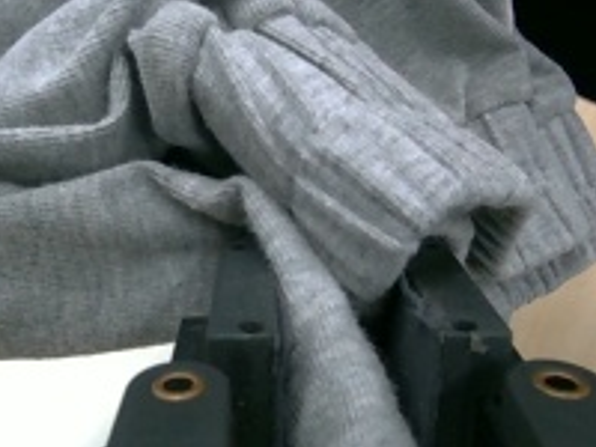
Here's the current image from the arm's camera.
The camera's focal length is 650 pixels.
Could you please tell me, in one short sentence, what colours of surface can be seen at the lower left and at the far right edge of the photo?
The surface is white at the lower left and light tan at the far right.
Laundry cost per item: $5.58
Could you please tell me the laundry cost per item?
$5.58 per item
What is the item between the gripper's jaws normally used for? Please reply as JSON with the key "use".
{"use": "being worn as clothing"}
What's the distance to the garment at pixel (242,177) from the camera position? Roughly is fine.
about 105 millimetres
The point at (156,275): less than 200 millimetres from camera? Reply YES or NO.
YES
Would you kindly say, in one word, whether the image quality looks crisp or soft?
Soft
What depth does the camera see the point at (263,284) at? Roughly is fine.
about 90 millimetres
